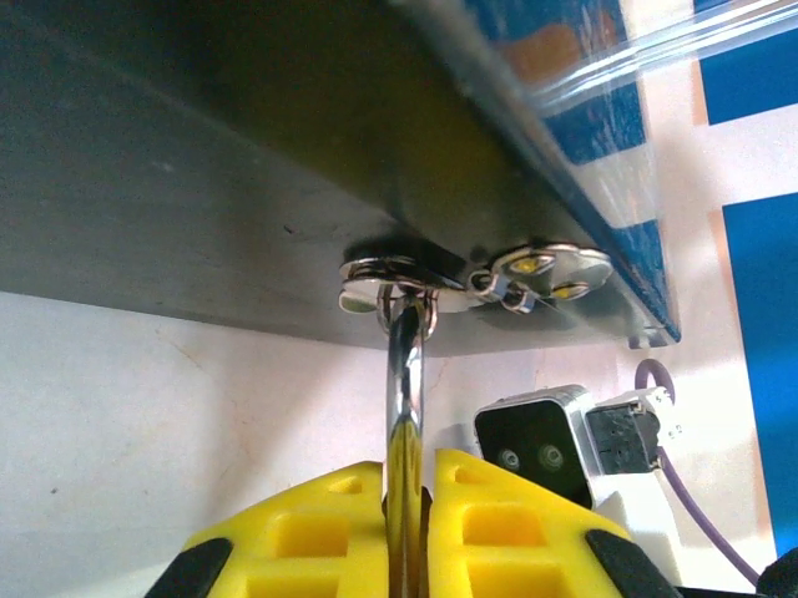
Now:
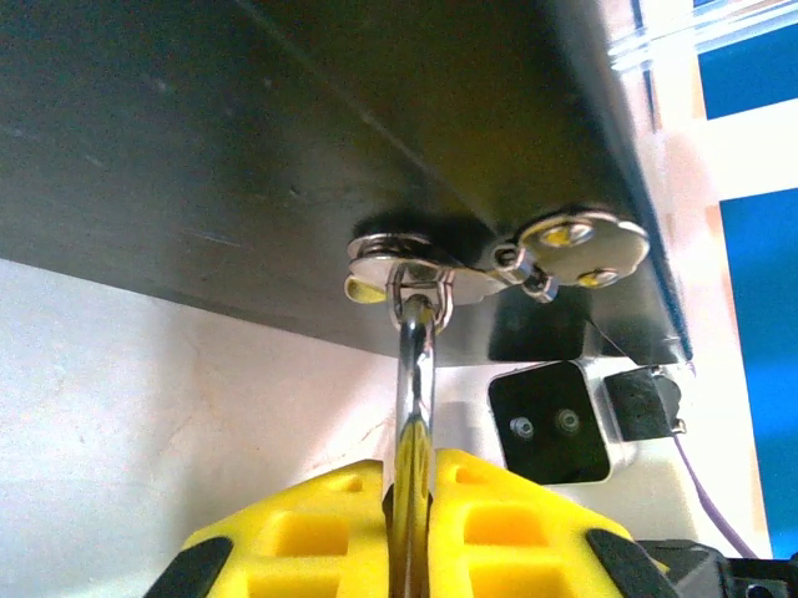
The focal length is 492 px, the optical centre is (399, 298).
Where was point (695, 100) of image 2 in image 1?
[696, 106]
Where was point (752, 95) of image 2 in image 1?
[753, 99]
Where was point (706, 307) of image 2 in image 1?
[709, 307]
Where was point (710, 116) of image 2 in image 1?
[712, 121]
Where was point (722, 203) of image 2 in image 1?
[725, 207]
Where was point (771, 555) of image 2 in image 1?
[773, 545]
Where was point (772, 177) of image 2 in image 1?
[773, 180]
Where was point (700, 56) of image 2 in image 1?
[701, 61]
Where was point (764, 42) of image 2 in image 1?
[764, 48]
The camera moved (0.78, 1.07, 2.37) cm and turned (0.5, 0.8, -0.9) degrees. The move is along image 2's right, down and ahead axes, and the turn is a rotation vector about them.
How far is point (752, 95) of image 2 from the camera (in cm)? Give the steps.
Match in image 1: (753, 99)
Lens distortion: small
Corrected for the turn = (753, 99) rotated by (-0.5, -0.8, 0.9) degrees = (744, 111)
Parallax in y = 111 - 95 = 16 px
Pixels from centre = 111 - 298 = -187 px
Depth = (focal length * move down - pixels from centre * move ahead) / parallax = (492 * 1.07 - (-187) * 2.37) / 16 = (526.44 - (-443.19)) / 16 = 969.63 / 16 = 60.6 cm
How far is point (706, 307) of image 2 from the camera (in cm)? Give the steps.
Match in image 1: (709, 307)
Lens distortion: small
Corrected for the turn = (709, 307) rotated by (-0.5, -0.8, 0.9) degrees = (699, 316)
Parallax in y = 316 - 307 = 9 px, too small to triangulate
Depth ≈ 57.2 cm
